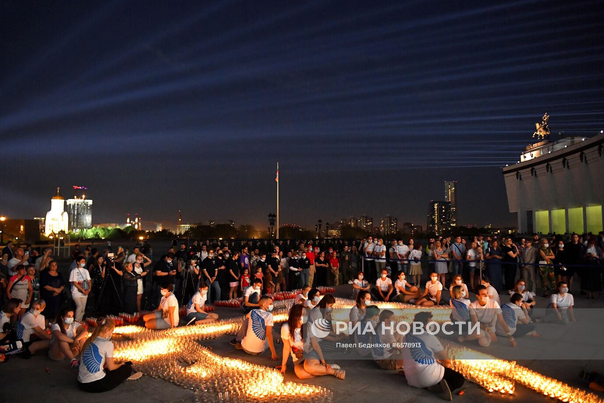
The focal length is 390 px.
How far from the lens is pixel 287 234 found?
61198 millimetres

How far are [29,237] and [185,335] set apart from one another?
58215 millimetres

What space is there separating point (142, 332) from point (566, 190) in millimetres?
63142

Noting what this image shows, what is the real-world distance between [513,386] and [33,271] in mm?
11960

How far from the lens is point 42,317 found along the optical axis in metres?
8.49

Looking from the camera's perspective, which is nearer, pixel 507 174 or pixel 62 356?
pixel 62 356

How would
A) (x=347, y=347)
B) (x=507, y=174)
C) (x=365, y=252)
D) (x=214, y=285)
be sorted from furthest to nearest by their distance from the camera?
(x=507, y=174) → (x=365, y=252) → (x=214, y=285) → (x=347, y=347)

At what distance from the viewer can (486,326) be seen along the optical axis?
29.1ft

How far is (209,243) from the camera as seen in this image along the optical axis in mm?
21453

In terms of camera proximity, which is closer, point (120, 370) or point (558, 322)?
point (120, 370)

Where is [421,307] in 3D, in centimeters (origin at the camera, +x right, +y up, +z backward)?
(370, -327, -1212)

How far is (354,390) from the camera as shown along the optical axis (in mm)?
6258

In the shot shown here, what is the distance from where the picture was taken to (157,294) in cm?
1510

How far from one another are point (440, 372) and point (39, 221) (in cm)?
6509

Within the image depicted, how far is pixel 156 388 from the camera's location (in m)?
6.31

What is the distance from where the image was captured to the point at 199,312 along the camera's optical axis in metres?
10.9

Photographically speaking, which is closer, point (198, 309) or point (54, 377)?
point (54, 377)

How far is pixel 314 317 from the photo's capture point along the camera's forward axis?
24.3 feet

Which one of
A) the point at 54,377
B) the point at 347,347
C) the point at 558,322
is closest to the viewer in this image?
the point at 54,377

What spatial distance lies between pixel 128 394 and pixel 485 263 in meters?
13.7

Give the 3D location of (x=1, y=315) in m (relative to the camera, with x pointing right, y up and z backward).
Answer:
(-5.95, -2.27, -7.78)

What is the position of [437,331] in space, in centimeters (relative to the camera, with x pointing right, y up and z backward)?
(320, -308, -927)

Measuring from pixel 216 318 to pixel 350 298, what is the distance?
561cm
